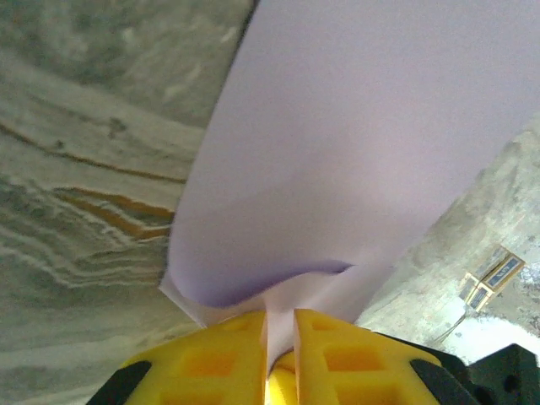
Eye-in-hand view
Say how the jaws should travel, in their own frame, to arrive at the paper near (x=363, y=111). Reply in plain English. Should be 1.7 cm to the right, 5.9 cm up and 0.1 cm forward.
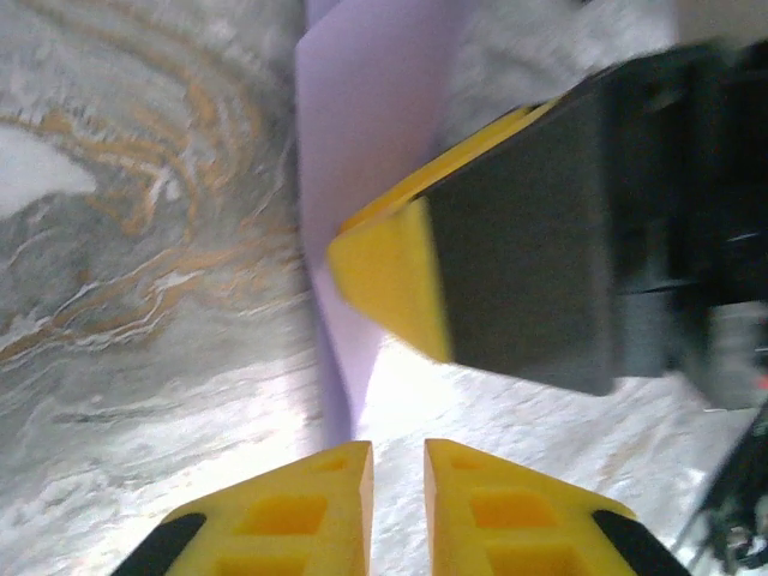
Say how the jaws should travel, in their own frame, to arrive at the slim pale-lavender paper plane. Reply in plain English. Should be 0.7 cm to the left, 7.3 cm up and 9.1 cm forward.
